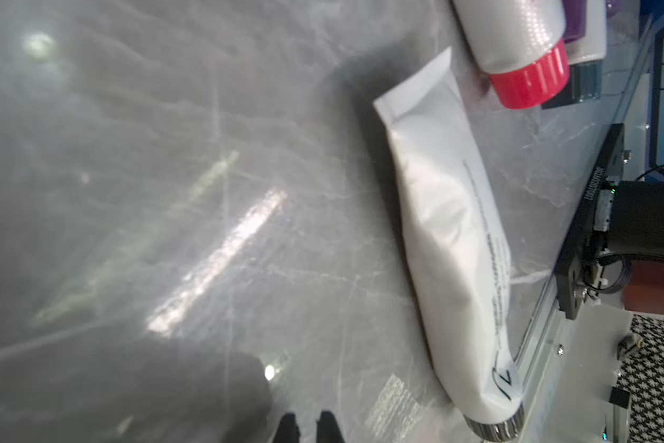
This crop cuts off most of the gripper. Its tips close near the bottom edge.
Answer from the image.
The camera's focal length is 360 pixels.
The pale toothpaste tube at (457,247) closer than 10 cm to the fingertips? (Y/N)
Y

